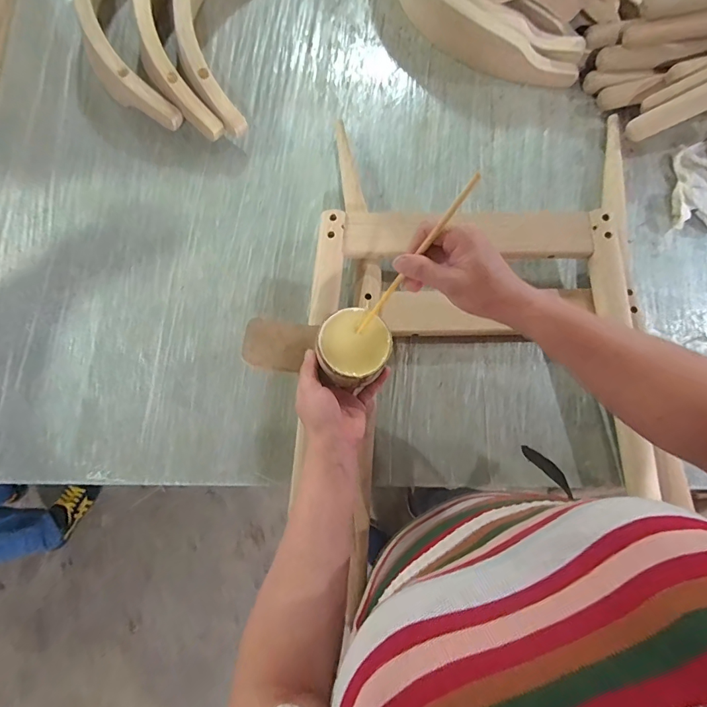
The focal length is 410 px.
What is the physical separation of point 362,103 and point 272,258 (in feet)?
1.024

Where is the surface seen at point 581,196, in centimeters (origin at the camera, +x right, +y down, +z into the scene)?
(34.2, -23.6, 61.9)

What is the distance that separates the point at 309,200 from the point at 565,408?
1.550ft

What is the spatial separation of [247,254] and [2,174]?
1.369 feet

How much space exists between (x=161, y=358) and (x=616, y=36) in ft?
2.699

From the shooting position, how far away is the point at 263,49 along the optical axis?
0.705 metres

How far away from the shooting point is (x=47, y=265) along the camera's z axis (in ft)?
1.991

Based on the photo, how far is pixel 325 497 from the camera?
395 millimetres

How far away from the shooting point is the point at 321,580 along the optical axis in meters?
0.358

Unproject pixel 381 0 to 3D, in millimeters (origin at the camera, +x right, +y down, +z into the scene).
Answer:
(50, -625, 723)

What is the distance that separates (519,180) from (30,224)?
0.753 m

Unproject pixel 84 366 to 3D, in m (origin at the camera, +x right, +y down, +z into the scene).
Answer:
(-0.374, 0.018, 0.575)

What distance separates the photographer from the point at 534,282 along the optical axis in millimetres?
603

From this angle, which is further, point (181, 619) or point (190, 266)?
point (181, 619)

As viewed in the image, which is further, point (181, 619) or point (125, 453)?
point (181, 619)

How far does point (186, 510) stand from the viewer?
1.262 metres

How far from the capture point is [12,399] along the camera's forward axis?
1.840 ft

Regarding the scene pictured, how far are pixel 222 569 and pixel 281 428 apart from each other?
37.40 inches

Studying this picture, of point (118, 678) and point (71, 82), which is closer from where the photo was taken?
point (71, 82)

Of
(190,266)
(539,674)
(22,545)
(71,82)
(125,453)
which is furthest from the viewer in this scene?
(22,545)

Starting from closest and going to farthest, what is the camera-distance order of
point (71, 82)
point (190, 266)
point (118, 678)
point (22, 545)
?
point (190, 266), point (71, 82), point (22, 545), point (118, 678)

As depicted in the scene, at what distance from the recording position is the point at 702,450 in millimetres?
333

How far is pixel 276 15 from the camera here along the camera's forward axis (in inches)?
28.33
